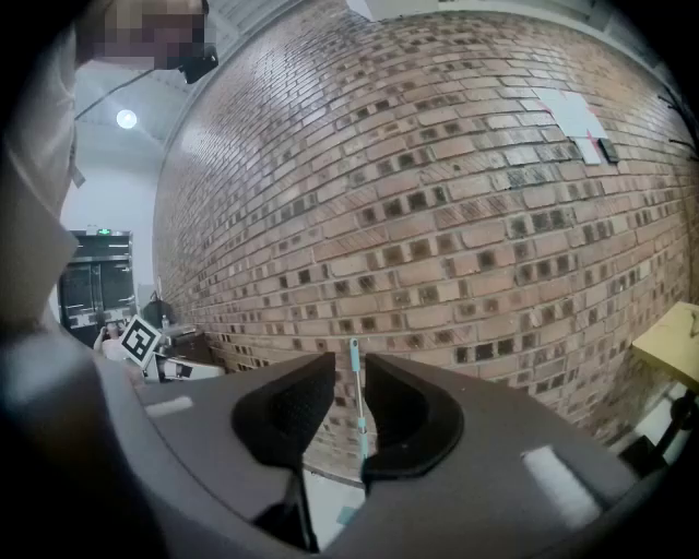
Relative to the camera, is the spot at pixel (252, 260) farther off than the spot at pixel (213, 175)?
(A) Yes
(B) No
Answer:
(B) No
Relative to the camera, is the spot at pixel (236, 146) farther off than the spot at pixel (431, 326)?
(A) No
(B) Yes
Answer:
(B) Yes
Relative to the camera, is the spot at pixel (480, 306) farther off than the spot at pixel (356, 161)?
(A) Yes
(B) No
Answer:
(B) No
Work out how far the spot at pixel (468, 221) is from the camera's viewpoint.
(A) 8 cm
(B) 34 cm
(C) 16 cm
(D) 4 cm
Answer:
(B) 34 cm
